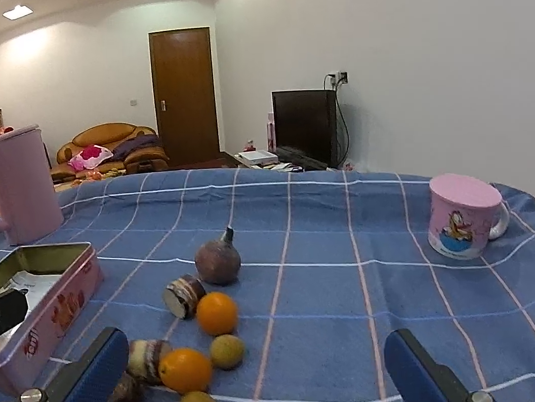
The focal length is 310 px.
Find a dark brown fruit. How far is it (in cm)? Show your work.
Location: (216, 259)
Endpoints: (212, 240), (224, 285)
Size in pixels = √((224 − 212)² + (285 − 240)²) = 47 px
True size ≈ 4.9 cm
Distance = focal length × true size ÷ size in pixels = 310 × 4.9 ÷ 47 = 32.3 cm
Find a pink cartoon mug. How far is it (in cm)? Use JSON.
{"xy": [466, 209], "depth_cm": 29.9}
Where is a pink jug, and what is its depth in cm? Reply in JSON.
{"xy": [13, 158], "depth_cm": 42.4}
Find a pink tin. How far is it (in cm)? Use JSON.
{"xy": [11, 366], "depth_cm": 17.9}
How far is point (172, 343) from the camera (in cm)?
25.3
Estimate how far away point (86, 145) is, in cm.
344.1
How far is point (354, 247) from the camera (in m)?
0.380
